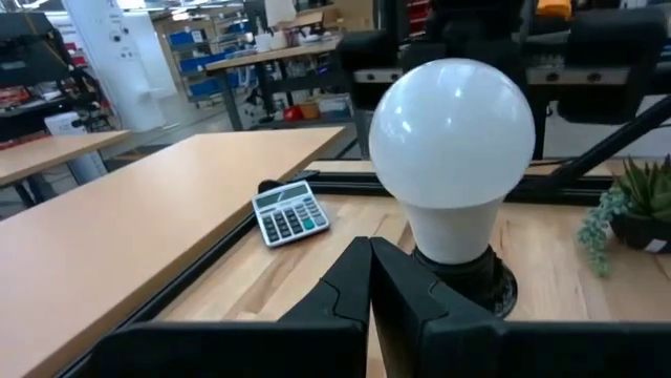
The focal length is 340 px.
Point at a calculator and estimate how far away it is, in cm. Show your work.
Location: (289, 213)
Edges: (259, 223), (318, 203)
Apparent size = √((318 − 259)² + (223 − 203)²) = 62 px
True size ≈ 11.8 cm
Distance = focal length × true size ÷ apparent size = 340 × 11.8 ÷ 62 = 64.7 cm
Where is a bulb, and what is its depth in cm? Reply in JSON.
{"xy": [453, 137], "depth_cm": 16.8}
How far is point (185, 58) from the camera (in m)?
5.441
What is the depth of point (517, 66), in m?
0.191
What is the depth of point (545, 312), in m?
0.377
